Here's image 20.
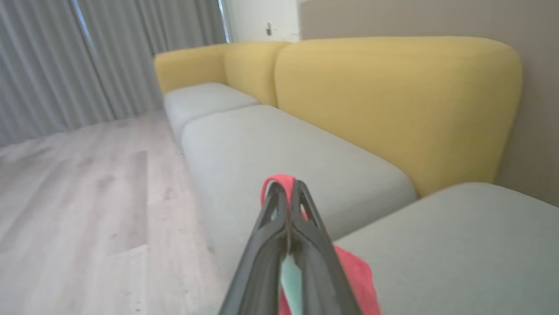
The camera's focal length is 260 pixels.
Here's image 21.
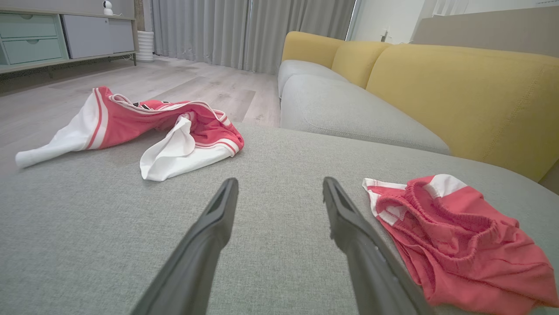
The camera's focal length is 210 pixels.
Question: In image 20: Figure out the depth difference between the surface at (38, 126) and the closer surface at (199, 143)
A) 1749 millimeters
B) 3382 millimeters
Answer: A) 1749 millimeters

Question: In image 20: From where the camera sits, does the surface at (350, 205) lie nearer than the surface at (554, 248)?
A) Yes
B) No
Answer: B) No

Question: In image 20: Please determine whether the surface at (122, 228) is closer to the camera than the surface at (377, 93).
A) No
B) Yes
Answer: A) No

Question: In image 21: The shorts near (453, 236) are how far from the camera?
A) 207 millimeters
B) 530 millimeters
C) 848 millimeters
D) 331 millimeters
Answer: A) 207 millimeters

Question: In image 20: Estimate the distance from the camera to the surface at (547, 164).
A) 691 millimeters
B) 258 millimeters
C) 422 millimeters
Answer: A) 691 millimeters

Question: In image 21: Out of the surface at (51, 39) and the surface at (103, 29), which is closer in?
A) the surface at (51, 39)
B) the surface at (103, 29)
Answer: A) the surface at (51, 39)

